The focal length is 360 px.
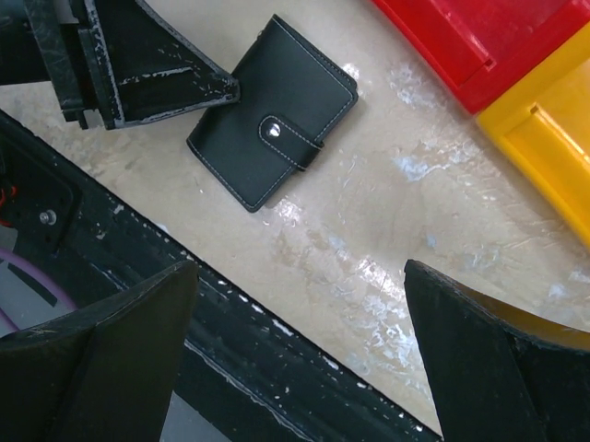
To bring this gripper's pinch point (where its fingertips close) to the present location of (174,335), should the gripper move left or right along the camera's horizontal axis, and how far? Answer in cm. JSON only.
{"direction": "left", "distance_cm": 4.2}

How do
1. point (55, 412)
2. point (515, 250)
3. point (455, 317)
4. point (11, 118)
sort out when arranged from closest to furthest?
point (55, 412), point (455, 317), point (515, 250), point (11, 118)

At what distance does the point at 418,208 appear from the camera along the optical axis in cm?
22.8

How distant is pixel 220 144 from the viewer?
0.253 metres

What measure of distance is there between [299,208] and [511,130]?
0.135 meters

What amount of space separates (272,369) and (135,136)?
212mm

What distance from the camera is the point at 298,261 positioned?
0.848 feet

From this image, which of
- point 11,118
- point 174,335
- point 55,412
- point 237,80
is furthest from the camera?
point 11,118

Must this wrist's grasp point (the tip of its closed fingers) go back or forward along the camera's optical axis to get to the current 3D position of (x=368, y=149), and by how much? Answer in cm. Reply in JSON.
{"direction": "forward", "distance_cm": 8.3}

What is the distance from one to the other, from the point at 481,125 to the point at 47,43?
0.674 feet

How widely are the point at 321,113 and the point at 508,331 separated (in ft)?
0.576

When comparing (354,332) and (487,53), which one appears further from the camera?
(354,332)

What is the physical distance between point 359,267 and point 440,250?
0.172 feet

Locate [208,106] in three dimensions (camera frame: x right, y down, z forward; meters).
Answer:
(-0.060, -0.077, 0.231)

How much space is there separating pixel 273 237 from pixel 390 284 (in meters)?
0.088

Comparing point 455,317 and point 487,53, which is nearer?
point 455,317

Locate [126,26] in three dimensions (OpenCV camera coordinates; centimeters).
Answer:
(-9.0, -10.3, 18.3)

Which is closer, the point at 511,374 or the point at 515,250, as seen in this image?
the point at 511,374

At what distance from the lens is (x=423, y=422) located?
0.807 feet

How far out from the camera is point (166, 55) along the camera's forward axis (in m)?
0.201

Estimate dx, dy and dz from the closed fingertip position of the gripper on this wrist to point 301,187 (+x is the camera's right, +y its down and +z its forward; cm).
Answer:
(0.1, -4.5, 10.1)

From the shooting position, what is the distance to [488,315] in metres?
0.089

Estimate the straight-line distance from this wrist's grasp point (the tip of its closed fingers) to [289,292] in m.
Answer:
0.119

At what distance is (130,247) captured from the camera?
301 millimetres

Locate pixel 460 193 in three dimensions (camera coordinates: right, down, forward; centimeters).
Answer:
(9.6, -2.0, 21.9)

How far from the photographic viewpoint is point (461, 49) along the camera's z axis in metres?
0.170

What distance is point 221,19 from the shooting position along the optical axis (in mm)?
251
